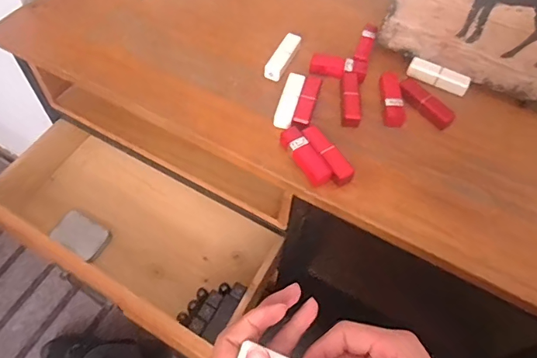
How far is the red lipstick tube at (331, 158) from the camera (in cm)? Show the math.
Opposite edges: (310, 125), (347, 182)
Real size ~ 7.9 cm
Apparent size = sqrt((347 - 310)**2 + (182 - 125)**2) = 68 px
Focal length ~ 440 px
Depth = focal length * real size / apparent size = 440 * 7.9 / 68 = 51.1 cm
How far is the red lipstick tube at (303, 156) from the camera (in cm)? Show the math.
Opposite edges: (284, 130), (326, 184)
Real size ~ 7.8 cm
Apparent size = sqrt((326 - 284)**2 + (184 - 130)**2) = 68 px
Depth = focal length * real size / apparent size = 440 * 7.8 / 68 = 50.5 cm
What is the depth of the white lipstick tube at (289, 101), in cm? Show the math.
Opposite edges: (297, 73), (279, 128)
Real size ~ 7.3 cm
Apparent size = sqrt((297 - 279)**2 + (128 - 73)**2) = 58 px
Depth = focal length * real size / apparent size = 440 * 7.3 / 58 = 55.4 cm
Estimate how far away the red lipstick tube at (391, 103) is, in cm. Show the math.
Opposite edges: (389, 71), (395, 127)
Real size ~ 7.2 cm
Apparent size = sqrt((395 - 389)**2 + (127 - 71)**2) = 56 px
Depth = focal length * real size / apparent size = 440 * 7.2 / 56 = 56.6 cm
